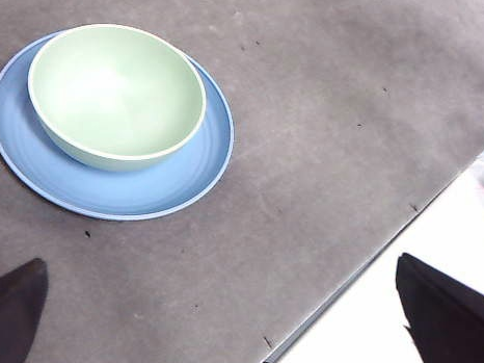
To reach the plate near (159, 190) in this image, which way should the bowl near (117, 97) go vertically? down
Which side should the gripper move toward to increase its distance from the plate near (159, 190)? right
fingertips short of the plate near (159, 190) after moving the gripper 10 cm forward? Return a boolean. true
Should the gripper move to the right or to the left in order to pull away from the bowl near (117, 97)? right
